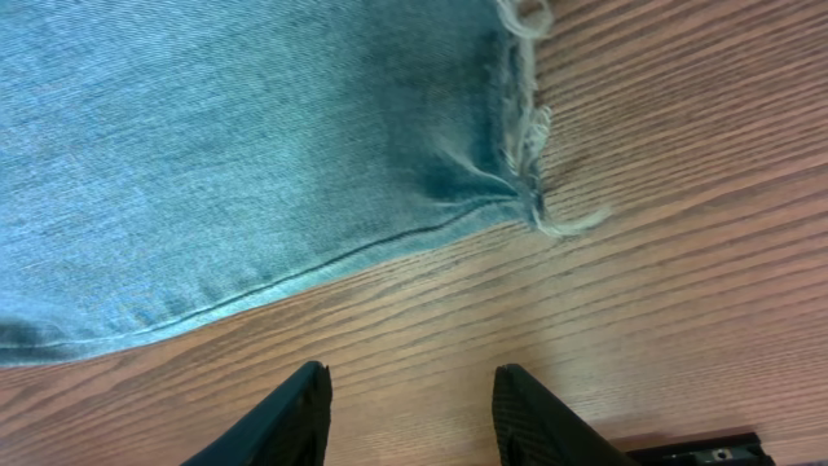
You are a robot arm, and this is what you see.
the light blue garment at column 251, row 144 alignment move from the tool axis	Left: 5 cm and up: 4 cm
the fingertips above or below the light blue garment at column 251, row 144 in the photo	Below
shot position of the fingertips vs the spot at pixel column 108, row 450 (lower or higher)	Higher
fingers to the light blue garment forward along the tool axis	7 cm
